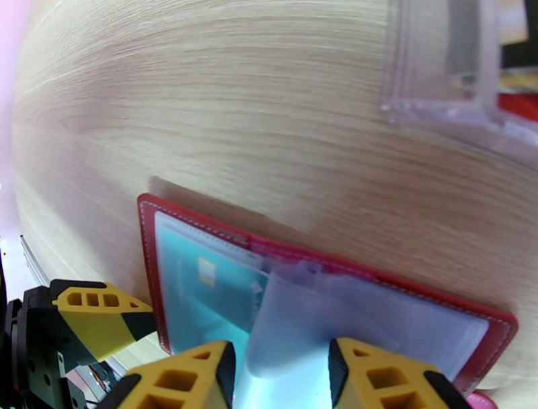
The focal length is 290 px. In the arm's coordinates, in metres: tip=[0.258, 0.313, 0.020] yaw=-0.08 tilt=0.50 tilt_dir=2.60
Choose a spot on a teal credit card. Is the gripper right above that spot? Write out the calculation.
Teal credit card: pixel (212, 292)
Spot straight below the gripper: (291, 342)
Offset right in the image ~ -0.034 m
Offset up in the image ~ 0.011 m
Image right, in the arm's axes = (cos(yaw), sin(yaw)) = (cos(-0.08), sin(-0.08)) = (0.997, -0.080)
Image up, in the arm's axes = (-sin(yaw), cos(yaw)) = (0.080, 0.997)
Move = offset right * image right + offset up * image up = -0.034 * (0.997, -0.080) + 0.011 * (0.080, 0.997) = (-0.033, 0.014) m
New position = tip + move = (0.258, 0.313) + (-0.033, 0.014) = (0.225, 0.327) m
Distance to move = sqrt((-0.033)**2 + 0.014**2) = 0.036 m
Lined up (within 0.02 m)? 0.036 >= 0.02, so no
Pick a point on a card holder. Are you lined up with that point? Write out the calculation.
Card holder: pixel (501, 331)
Spot straight below the gripper: (291, 342)
Offset right in the image ~ 0.076 m
Offset up in the image ~ 0.014 m
Image right, in the arm's axes = (cos(yaw), sin(yaw)) = (cos(-0.08), sin(-0.08)) = (0.997, -0.080)
Image up, in the arm's axes = (-sin(yaw), cos(yaw)) = (0.080, 0.997)
Move = offset right * image right + offset up * image up = 0.076 * (0.997, -0.080) + 0.014 * (0.080, 0.997) = (0.077, 0.008) m
New position = tip + move = (0.258, 0.313) + (0.077, 0.008) = (0.335, 0.321) m
Distance to move = sqrt(0.077**2 + 0.008**2) = 0.077 m
Lined up (within 0.02 m)? 0.077 >= 0.02, so no
